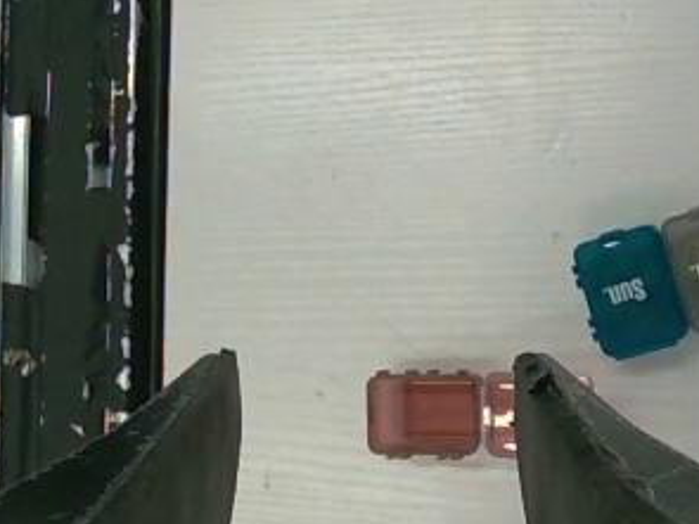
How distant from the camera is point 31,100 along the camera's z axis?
1.257ft

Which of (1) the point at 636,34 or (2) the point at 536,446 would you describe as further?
(1) the point at 636,34

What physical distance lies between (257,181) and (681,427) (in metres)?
0.177

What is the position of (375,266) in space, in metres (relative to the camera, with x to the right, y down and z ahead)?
(0.010, 0.002, 0.340)

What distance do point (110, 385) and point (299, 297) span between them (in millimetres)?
85

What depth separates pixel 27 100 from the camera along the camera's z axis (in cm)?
38.4

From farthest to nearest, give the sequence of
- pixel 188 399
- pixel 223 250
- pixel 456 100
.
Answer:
pixel 223 250 → pixel 456 100 → pixel 188 399

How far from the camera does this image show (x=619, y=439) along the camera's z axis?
104mm

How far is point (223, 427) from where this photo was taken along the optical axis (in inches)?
5.17

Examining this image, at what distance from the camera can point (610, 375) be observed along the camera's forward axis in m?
0.314

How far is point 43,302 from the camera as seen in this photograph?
377mm

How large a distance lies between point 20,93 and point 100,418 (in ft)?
0.449

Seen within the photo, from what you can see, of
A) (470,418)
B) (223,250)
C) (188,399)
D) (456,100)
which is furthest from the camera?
(223,250)

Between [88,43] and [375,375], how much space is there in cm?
18.1

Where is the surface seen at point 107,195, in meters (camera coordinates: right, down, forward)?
(-0.096, -0.026, 0.371)

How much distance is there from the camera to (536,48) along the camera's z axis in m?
0.327

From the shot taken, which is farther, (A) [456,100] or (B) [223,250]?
(B) [223,250]

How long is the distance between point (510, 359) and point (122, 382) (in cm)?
15.2

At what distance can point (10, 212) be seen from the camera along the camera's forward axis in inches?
15.05

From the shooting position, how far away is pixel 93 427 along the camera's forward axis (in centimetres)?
36.8

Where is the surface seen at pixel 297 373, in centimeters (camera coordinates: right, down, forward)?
(-1.9, 4.2, 34.7)

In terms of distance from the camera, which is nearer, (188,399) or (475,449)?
(188,399)

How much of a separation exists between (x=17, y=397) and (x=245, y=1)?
0.182 meters
